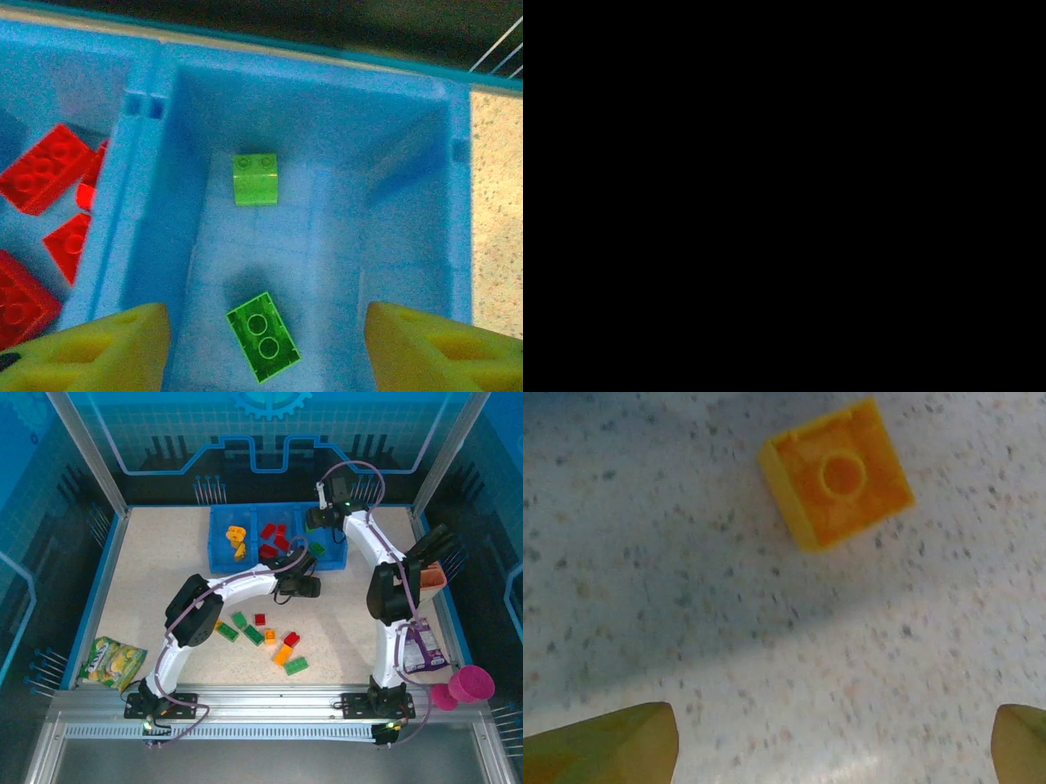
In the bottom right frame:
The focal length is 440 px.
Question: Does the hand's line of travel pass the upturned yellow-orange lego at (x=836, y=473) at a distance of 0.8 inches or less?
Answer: no

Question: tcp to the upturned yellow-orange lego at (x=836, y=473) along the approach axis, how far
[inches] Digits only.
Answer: 2.0

